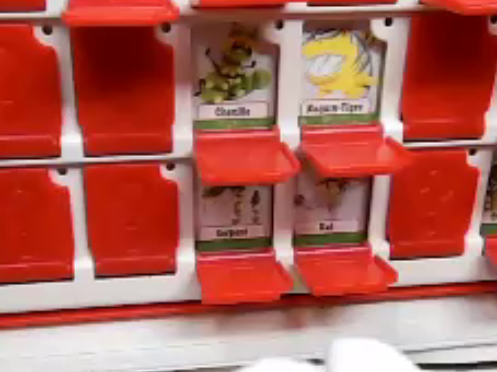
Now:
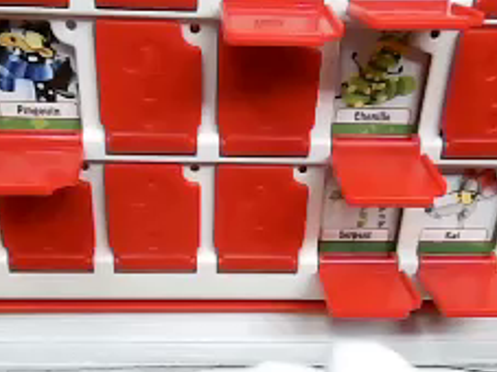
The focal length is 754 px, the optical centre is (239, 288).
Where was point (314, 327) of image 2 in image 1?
[200, 329]
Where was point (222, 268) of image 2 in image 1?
[99, 273]
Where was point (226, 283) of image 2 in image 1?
[105, 289]
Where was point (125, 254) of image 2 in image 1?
out of view
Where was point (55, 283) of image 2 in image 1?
out of view
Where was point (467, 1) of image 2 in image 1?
out of view
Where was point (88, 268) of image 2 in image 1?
out of view
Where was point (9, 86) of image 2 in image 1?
out of view
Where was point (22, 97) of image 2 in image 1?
out of view
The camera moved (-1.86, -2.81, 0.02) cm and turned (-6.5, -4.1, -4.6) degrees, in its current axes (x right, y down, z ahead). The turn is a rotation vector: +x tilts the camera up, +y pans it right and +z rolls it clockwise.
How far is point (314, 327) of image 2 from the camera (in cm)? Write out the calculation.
In image 1: (200, 329)
Lens distortion: small
Without the rotation = (200, 329) rotated by (6.5, 4.1, 4.6) degrees = (254, 242)
Disparity in y = 242 - 327 = -85 px
Pixels from centre = 242 - 288 = -46 px
Depth = (focal length * move down - pixels from centre * move ahead) / disparity = (754 * (-2.81) - (-46) * 0.02) / (-85) = (-2118.74 - (-0.92)) / (-85) = -2117.82 / (-85) = 24.9 cm
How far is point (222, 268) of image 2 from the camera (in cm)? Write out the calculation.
In image 1: (99, 273)
Lens distortion: small
Without the rotation = (99, 273) rotated by (6.5, 4.1, 4.6) degrees = (158, 178)
Disparity in y = 178 - 268 = -90 px
Pixels from centre = 178 - 288 = -110 px
Depth = (focal length * move down - pixels from centre * move ahead) / disparity = (754 * (-2.81) - (-110) * 0.02) / (-90) = (-2118.74 - (-2.2)) / (-90) = -2116.54 / (-90) = 23.5 cm
